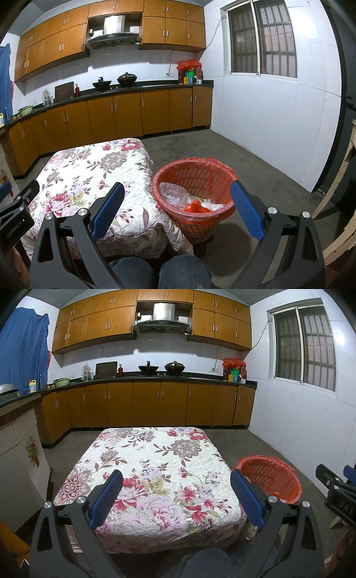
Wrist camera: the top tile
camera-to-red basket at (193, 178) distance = 1.7 feet.
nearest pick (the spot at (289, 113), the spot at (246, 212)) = The spot at (246, 212).
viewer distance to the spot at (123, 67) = 6.3 feet.
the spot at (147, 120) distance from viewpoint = 6.3 feet.
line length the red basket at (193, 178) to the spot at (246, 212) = 1.5 feet.
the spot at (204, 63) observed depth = 7.0 feet.
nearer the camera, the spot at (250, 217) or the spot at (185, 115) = The spot at (250, 217).
